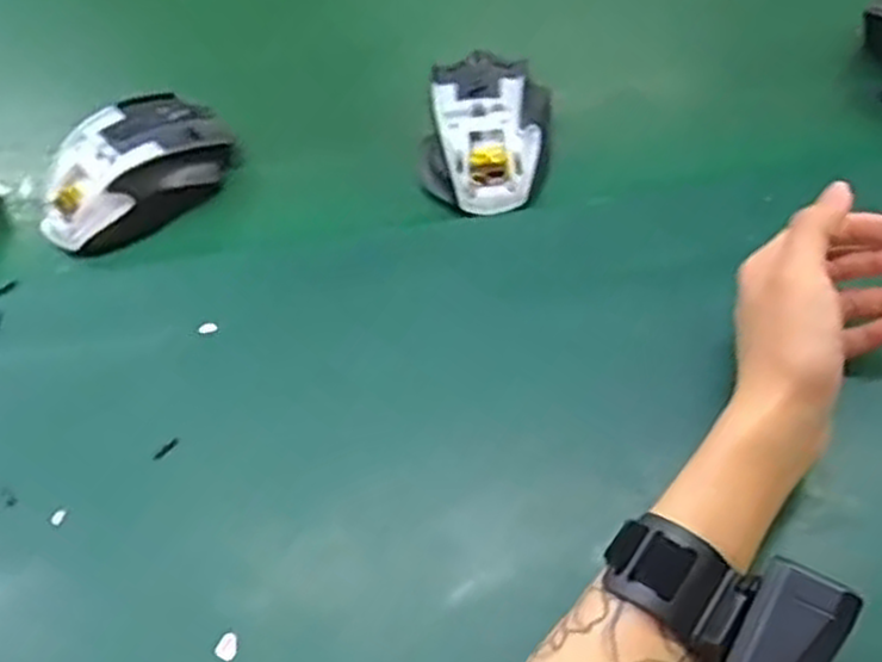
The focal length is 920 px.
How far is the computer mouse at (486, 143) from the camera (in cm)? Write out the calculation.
Endpoints: (484, 51), (484, 216)
Physical span ≈ 9.7 cm
Apparent span = 216 - 51 = 165 px
Distance from the camera = focal length · physical span / apparent span = 920 · 9.7 / 165 = 54.1 cm
